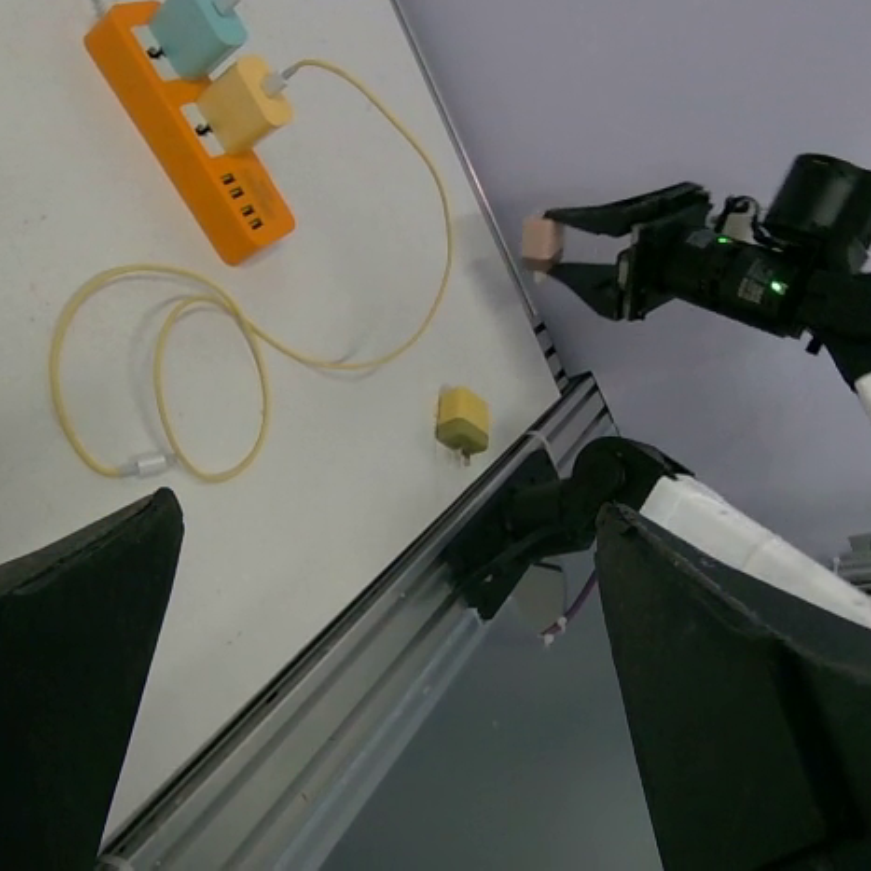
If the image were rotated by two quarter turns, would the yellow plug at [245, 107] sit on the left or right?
right
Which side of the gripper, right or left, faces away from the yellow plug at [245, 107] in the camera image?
right
